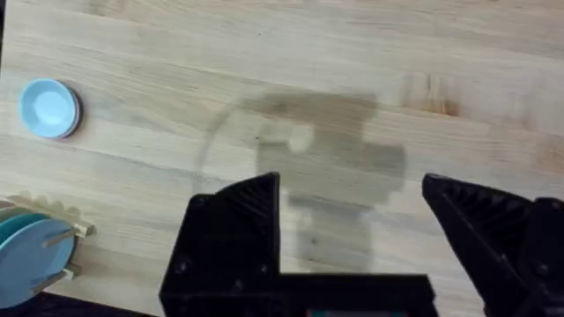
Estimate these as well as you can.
For this image, determine the depth of the surface at x=278, y=30. Answer in cm. Leave out the unit.
42.5
Tell me the distance between the camera and the small light-blue round dish near x=49, y=108. Answer in cm. Leave out the unit.
45.3
Is the surface at x=549, y=160 less than 22 centimetres away from where the picture was taken? True or false?
False.
What's the depth to the surface at x=108, y=119 (cm)? Leave out the unit.
45.5
How far is the surface at x=130, y=72 from me, looking through this camera (cm)? Leave out the unit.
44.6
Quick one: depth of the surface at x=416, y=103 (cm)? Leave out the unit.
41.9
Along the viewing direction, how far away is the surface at x=26, y=69 (cm)? Leave out the unit.
45.8
i need the depth for the surface at x=291, y=13
Answer in cm. Leave out the unit.
42.2
